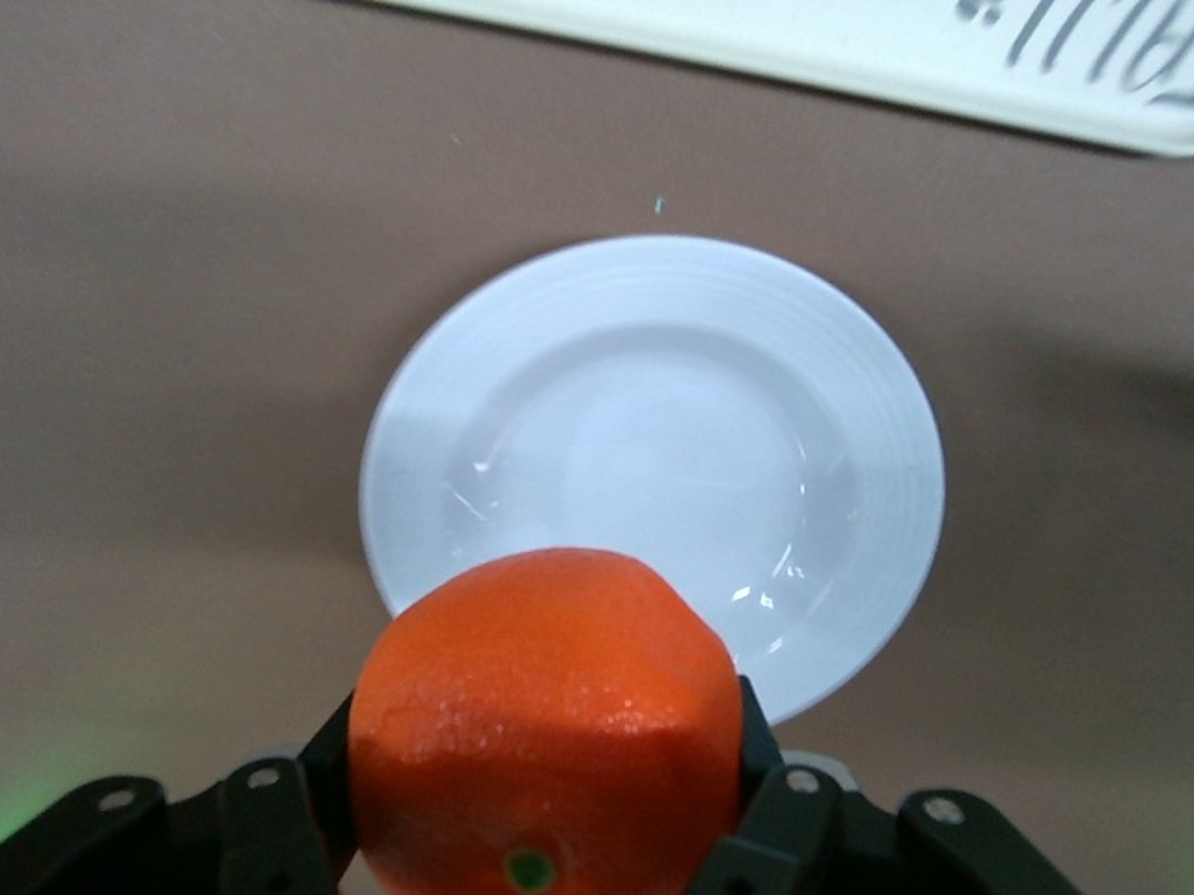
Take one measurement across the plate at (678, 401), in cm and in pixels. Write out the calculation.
True size ≈ 21.1 cm
Edge pixels: (392, 379), (937, 535)
Size in the image = √((937 - 392)² + (535 - 379)²) = 567 px
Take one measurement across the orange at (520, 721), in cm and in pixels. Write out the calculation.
True size ≈ 6.7 cm
Edge pixels: (349, 721), (741, 721)
Size in the image = 741 - 349 = 392 px
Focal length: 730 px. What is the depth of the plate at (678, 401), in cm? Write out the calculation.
Distance = focal length × true size / size in the image = 730 × 21.1 / 567 = 27.2 cm
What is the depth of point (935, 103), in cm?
24.3
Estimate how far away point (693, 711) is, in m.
0.12
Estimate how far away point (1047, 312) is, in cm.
27.2
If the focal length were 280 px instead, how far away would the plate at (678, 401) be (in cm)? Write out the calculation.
Distance = focal length × true size / size in the image = 280 × 21.1 / 567 = 10.4 cm
